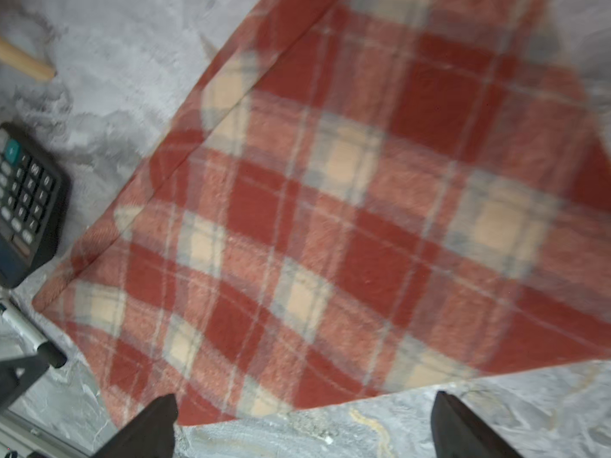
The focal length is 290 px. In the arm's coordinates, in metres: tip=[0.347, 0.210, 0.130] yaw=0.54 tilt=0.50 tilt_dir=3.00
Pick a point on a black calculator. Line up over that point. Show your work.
Black calculator: at (15, 204)
Going straight down, the gripper lands at: (376, 304)
Error right in the picture: about -0.379 m
Error up in the picture: about 0.058 m
Picture right, in the arm's axes = (cos(yaw), sin(yaw)) = (cos(0.54), sin(0.54)) = (0.858, 0.514)
Picture up, in the arm's axes = (-sin(yaw), cos(yaw)) = (-0.514, 0.858)
Move = error right * picture right + error up * picture up = -0.379 * (0.858, 0.514) + 0.058 * (-0.514, 0.858) = (-0.355, -0.145) m
New position = tip + move = (0.347, 0.210) + (-0.355, -0.145) = (-0.008, 0.065) m
Length of the move = sqrt((-0.355)^2 + (-0.145)^2) = 0.383 m
Lined up before the move (within 0.02 m)? 0.383 >= 0.02, so no
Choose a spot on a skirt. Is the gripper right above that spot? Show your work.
Skirt: at (357, 228)
Going straight down, the gripper lands at: (376, 304)
Error right in the picture: about -0.015 m
Error up in the picture: about 0.049 m
Picture right, in the arm's axes = (cos(yaw), sin(yaw)) = (cos(0.54), sin(0.54)) = (0.858, 0.514)
Picture up, in the arm's axes = (-sin(yaw), cos(yaw)) = (-0.514, 0.858)
Move = error right * picture right + error up * picture up = -0.015 * (0.858, 0.514) + 0.049 * (-0.514, 0.858) = (-0.038, 0.034) m
New position = tip + move = (0.347, 0.210) + (-0.038, 0.034) = (0.309, 0.244) m
Length of the move = sqrt((-0.038)^2 + 0.034^2) = 0.051 m
Lined up (within 0.02 m)? 0.051 >= 0.02, so no
